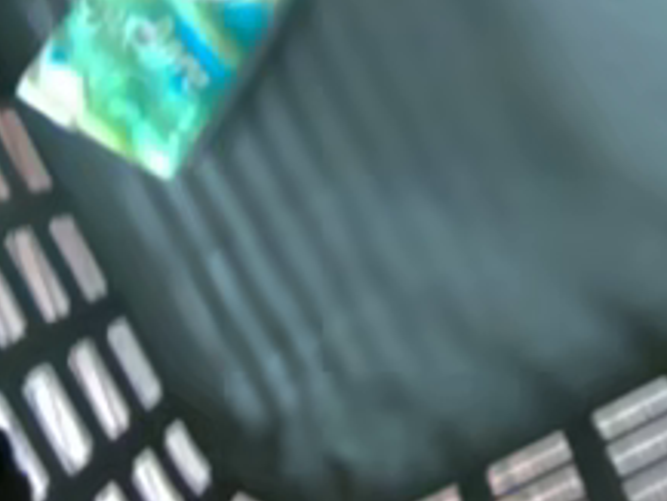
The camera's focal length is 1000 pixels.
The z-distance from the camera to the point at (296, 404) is 34 centimeters.
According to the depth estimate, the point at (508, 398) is 33 centimeters from the camera.
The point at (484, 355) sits 33 centimeters from the camera.
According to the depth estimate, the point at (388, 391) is 33 centimeters from the camera.
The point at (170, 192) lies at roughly 33 centimeters from the camera.
